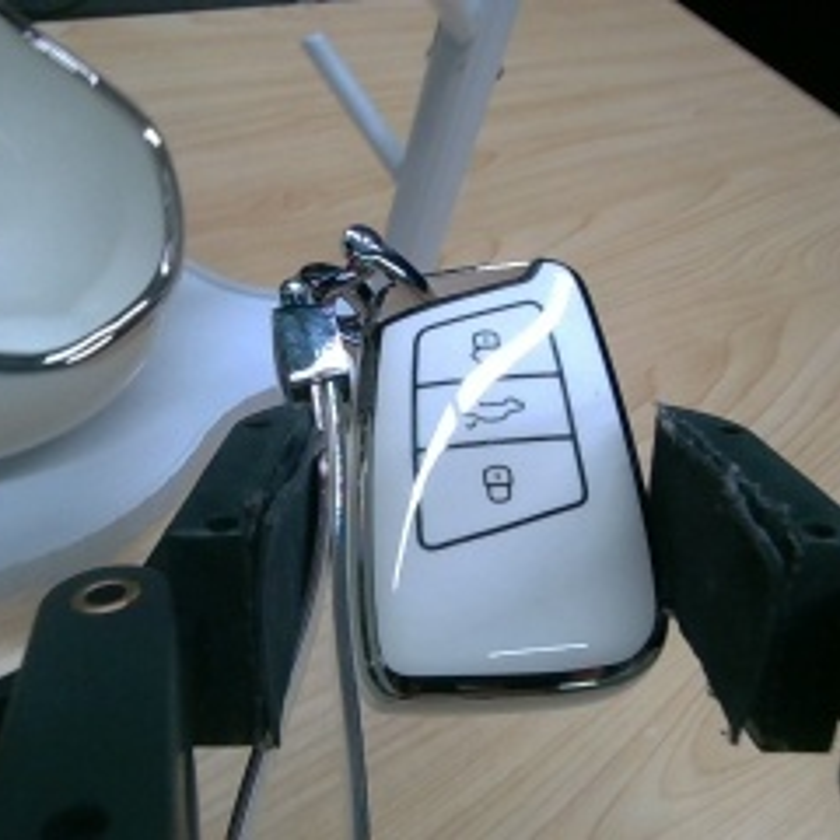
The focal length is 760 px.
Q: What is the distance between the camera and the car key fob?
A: 93 mm
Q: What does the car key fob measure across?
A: 36 mm
